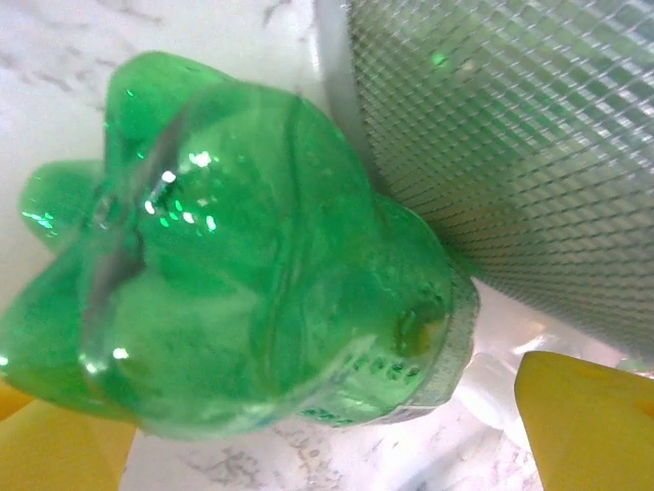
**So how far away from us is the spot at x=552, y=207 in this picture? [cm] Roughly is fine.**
8 cm

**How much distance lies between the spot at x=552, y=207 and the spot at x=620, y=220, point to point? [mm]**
13 mm

